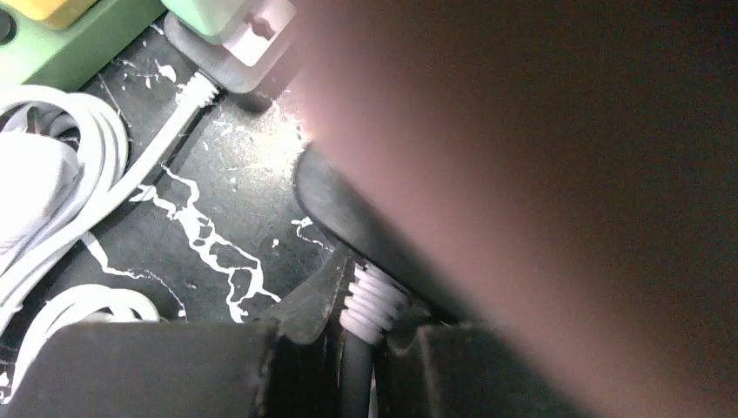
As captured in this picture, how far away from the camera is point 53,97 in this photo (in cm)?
15.3

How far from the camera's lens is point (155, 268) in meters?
0.193

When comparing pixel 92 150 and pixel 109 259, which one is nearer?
pixel 92 150

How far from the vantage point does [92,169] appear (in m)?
0.167

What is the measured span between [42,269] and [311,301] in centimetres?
15.7

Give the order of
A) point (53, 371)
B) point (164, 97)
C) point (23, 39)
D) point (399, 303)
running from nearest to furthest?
point (53, 371), point (399, 303), point (23, 39), point (164, 97)

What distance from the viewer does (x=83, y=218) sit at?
0.552ft

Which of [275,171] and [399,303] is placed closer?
[399,303]

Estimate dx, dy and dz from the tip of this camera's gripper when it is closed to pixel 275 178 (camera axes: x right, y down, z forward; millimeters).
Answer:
(-43, -35, 49)

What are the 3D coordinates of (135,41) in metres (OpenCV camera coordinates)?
(-0.112, -0.085, 0.184)

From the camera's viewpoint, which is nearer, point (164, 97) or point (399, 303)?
point (399, 303)

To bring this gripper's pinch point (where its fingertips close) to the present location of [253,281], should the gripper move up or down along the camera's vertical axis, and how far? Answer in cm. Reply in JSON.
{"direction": "down", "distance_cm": 1.9}

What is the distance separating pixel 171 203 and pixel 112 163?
1.25 inches

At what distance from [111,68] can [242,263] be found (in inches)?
4.57

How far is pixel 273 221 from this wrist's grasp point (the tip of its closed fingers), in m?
0.069

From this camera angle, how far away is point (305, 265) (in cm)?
20.4

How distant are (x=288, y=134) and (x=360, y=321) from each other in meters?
0.142

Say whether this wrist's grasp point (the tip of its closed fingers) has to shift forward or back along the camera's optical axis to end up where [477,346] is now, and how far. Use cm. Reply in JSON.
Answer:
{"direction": "back", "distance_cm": 11.7}

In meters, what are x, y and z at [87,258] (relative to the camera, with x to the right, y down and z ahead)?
(-0.138, 0.023, 0.187)

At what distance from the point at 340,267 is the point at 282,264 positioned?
0.296 ft

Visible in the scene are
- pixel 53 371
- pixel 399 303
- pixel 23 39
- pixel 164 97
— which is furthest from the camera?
pixel 164 97

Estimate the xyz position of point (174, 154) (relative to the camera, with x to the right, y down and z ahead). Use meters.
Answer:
(-0.096, -0.030, 0.191)

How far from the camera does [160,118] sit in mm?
188

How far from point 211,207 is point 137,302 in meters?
0.057

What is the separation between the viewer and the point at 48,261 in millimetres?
171

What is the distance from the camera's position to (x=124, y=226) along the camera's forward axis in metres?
0.189

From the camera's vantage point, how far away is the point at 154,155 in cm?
17.3
